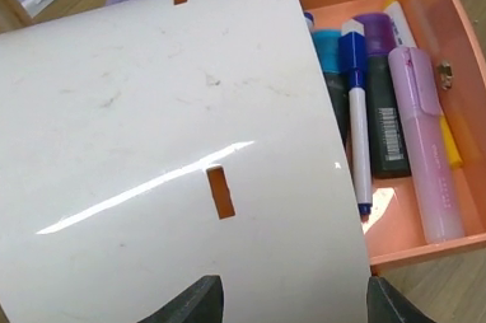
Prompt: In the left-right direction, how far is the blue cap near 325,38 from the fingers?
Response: 1.2 cm right

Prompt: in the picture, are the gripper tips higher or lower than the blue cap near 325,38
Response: lower

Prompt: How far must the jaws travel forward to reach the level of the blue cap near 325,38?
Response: about 19.5 cm

